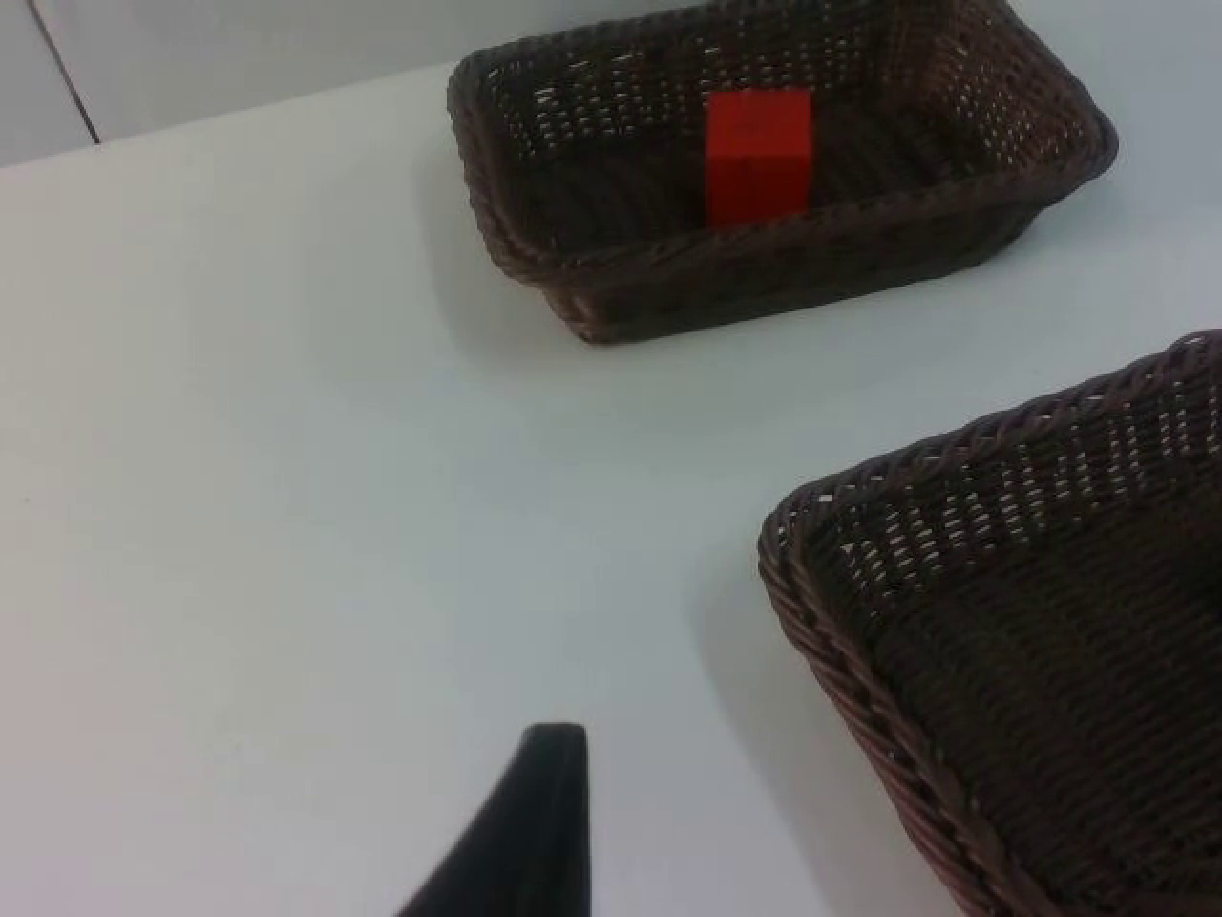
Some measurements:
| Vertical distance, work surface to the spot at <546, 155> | 0.02 metres |
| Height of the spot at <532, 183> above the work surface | 0.02 metres |
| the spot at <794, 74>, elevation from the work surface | 0.04 metres |
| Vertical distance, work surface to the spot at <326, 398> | 0.00 metres |
